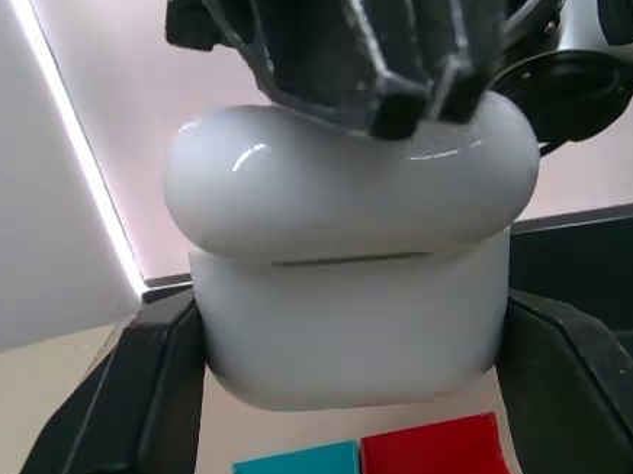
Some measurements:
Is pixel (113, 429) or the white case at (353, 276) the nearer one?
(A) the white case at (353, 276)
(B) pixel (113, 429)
B
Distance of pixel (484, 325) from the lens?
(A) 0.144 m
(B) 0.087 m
B
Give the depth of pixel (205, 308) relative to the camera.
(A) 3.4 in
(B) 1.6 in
A
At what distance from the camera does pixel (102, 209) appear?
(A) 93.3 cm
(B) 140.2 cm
A
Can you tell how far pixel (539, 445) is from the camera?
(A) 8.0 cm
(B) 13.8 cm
A
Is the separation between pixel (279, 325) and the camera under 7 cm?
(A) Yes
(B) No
B
